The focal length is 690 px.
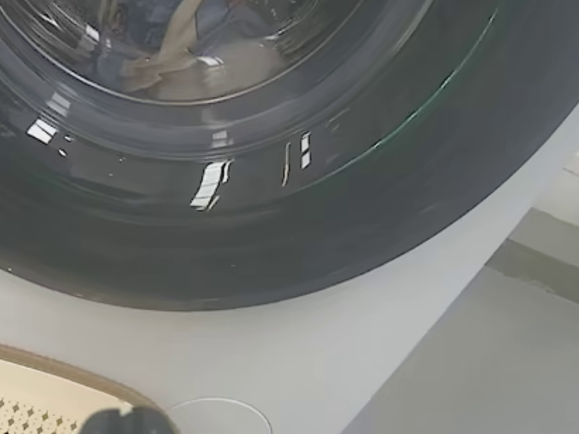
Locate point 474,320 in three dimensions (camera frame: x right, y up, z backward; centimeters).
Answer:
(29.1, -17.2, -117.8)

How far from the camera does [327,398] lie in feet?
1.88

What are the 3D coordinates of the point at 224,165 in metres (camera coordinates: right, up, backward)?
(-0.041, 0.031, -0.442)

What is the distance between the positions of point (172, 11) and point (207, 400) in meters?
0.30

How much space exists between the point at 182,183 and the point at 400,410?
0.56m

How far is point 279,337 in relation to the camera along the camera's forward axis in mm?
529

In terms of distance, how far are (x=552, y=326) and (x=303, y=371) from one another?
880mm

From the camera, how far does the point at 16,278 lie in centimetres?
46.8

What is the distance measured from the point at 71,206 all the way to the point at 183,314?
135mm

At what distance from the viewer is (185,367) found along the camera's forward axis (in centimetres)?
53.5

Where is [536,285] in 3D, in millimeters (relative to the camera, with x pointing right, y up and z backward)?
(456, -136, -1411)

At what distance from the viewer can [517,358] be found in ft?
3.75

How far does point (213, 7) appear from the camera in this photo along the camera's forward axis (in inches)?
20.11

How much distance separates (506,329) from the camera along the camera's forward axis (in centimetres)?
120.8

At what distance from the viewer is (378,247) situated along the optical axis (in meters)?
0.44

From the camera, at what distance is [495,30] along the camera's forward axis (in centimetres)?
39.5

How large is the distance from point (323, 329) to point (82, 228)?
20.5cm
